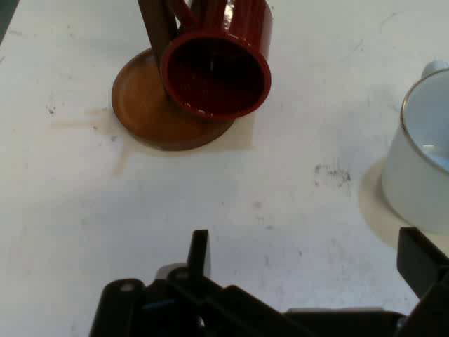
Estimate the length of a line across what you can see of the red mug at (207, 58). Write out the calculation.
True size ≈ 9.2 cm
Edges: (161, 57), (266, 60)
Size in pixels = √((266 - 161)² + (60 - 57)²) = 105 px
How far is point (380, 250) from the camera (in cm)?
37.1
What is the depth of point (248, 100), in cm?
40.6
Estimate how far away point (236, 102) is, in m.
0.417
